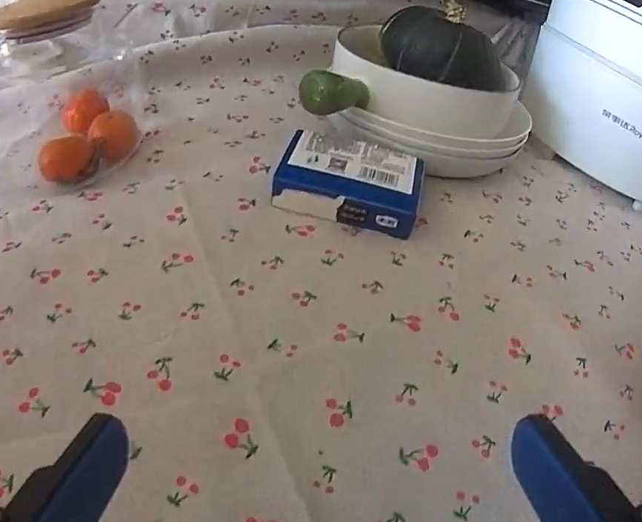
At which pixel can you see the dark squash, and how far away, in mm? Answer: x=442, y=44, 285 mm
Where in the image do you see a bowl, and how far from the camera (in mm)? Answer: x=434, y=101, 270 mm
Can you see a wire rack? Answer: No
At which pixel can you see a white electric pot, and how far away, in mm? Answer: x=635, y=97, 294 mm
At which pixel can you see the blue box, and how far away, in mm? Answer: x=350, y=184, 264 mm
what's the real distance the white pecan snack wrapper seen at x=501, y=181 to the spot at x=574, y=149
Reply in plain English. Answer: No white pecan snack wrapper in view, so I can't say.
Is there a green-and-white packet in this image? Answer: No
